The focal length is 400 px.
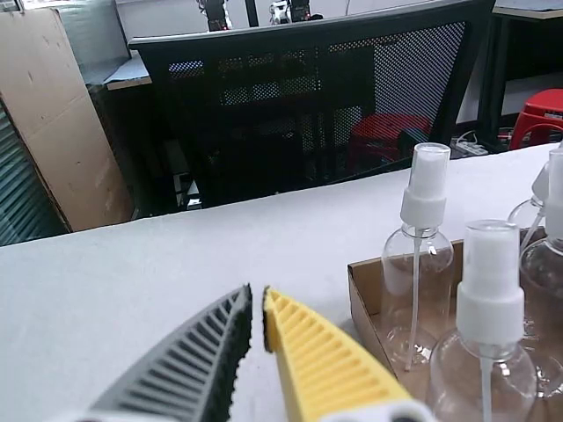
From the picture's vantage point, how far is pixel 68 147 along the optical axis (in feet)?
4.398

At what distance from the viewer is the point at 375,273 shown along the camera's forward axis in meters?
0.297

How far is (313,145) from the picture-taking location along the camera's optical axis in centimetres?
64.3

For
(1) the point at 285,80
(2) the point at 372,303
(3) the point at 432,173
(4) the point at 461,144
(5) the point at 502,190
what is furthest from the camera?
(4) the point at 461,144

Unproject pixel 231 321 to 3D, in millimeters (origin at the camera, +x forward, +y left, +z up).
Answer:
(106, 14, -29)

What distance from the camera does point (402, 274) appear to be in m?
0.242

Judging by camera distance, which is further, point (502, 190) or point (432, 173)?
point (502, 190)

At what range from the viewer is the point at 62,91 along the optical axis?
1359 mm

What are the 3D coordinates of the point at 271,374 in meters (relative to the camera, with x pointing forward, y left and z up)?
(0.278, 0.008, -0.114)

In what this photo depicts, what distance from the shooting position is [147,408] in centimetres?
7.9

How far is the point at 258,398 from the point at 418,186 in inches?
6.74

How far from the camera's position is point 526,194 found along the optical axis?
1.407 ft

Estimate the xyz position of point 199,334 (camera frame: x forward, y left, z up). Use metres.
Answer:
(0.099, 0.021, -0.030)

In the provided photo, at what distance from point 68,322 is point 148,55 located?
345 millimetres

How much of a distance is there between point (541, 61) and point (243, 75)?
2098 mm

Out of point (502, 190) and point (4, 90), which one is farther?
point (4, 90)

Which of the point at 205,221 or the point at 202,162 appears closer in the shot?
the point at 205,221

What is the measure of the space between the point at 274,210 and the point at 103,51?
1730mm

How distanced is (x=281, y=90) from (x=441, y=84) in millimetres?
253

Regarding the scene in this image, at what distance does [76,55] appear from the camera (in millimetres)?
1571

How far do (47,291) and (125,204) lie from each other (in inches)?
55.79

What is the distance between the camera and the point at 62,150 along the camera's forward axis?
1300 mm

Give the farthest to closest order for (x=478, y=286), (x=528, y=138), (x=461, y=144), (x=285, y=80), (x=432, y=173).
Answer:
1. (x=461, y=144)
2. (x=528, y=138)
3. (x=285, y=80)
4. (x=432, y=173)
5. (x=478, y=286)
